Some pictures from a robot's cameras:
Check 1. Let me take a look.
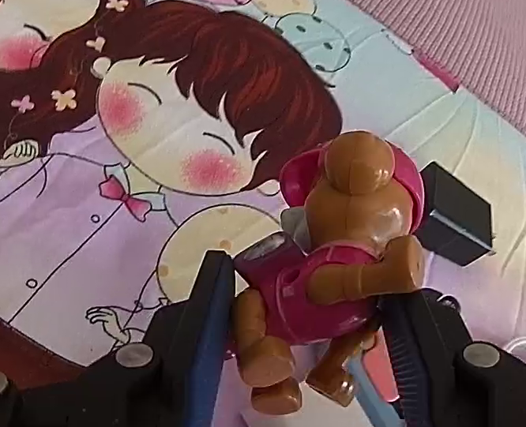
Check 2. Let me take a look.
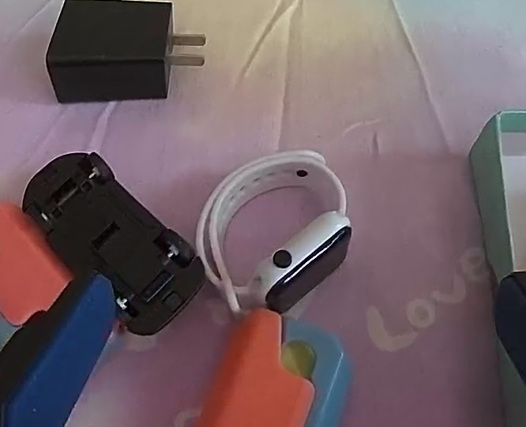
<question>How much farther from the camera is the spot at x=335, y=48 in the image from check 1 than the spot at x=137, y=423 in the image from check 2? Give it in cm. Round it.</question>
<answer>18 cm</answer>
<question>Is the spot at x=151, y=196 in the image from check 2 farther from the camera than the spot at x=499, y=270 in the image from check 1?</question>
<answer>no</answer>
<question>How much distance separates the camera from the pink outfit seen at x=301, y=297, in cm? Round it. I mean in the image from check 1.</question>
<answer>11 cm</answer>
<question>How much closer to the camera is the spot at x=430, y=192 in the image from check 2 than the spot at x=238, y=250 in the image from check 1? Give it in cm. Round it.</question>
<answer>4 cm</answer>
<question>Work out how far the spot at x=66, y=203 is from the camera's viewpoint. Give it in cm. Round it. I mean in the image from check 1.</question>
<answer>21 cm</answer>
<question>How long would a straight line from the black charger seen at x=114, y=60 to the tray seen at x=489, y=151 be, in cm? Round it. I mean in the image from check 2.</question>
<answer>15 cm</answer>
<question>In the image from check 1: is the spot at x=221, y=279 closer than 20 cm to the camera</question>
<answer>yes</answer>
